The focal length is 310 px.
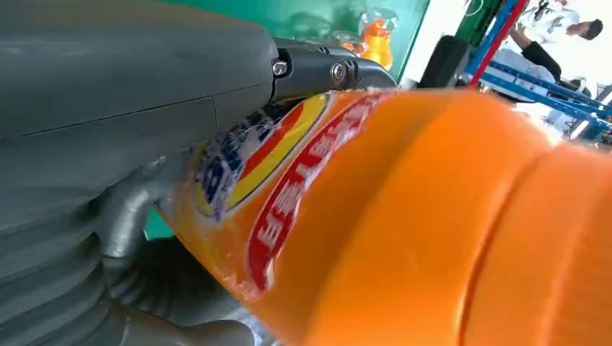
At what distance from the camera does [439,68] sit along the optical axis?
1.136 metres

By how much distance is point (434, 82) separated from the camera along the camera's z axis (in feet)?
3.748

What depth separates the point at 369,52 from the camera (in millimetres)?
538
